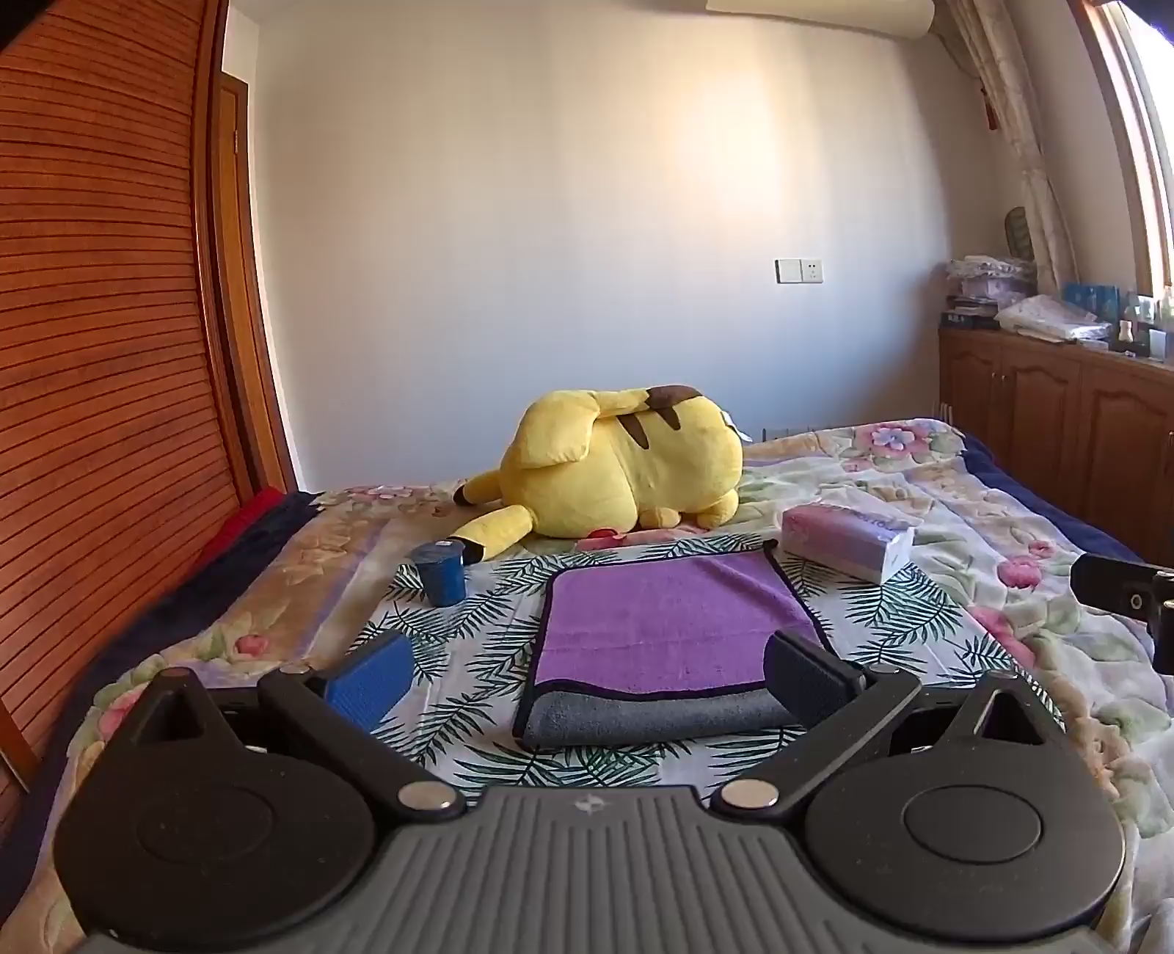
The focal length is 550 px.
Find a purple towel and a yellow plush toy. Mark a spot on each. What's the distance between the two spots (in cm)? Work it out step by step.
Purple towel: pixel (646, 650), depth ≈ 50.6 cm
Yellow plush toy: pixel (588, 461), depth ≈ 79.4 cm
Difference across the image ≈ 21.0 cm
Depth difference = 79.4 − 50.6 = 28.8 cm
Distance = √(difference across the image² + depth difference²) = √(21.0² + 28.8²) = 35.6 cm
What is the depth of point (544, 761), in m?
0.386
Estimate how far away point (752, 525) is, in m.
0.808
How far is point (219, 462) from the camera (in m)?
0.803
